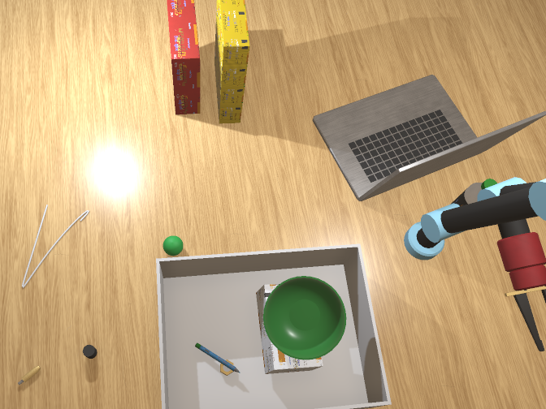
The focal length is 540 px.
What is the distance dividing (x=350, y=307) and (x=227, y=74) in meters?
0.552

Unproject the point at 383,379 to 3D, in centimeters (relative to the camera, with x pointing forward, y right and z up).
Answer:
(98.3, 19.7, -31.4)

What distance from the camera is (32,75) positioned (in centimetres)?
128.3

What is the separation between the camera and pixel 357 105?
1.346 meters

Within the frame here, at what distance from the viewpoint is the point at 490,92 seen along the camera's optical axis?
1.426 metres

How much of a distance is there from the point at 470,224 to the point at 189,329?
576mm

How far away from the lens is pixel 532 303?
3.956 ft

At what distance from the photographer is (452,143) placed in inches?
52.52

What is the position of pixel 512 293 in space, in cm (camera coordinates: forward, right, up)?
(96.3, 41.4, -15.4)

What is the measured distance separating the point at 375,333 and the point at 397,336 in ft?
0.484

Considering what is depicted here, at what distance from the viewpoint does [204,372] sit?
1057 millimetres

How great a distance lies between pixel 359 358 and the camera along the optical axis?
3.633 feet

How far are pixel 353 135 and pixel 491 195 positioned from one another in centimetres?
40.9

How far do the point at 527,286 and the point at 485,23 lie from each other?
87.4 centimetres

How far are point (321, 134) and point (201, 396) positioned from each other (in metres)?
0.653

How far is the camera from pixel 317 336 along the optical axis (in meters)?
1.032

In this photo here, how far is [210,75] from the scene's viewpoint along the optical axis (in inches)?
52.89

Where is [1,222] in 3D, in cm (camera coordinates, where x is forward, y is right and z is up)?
(112.8, -58.2, -3.9)
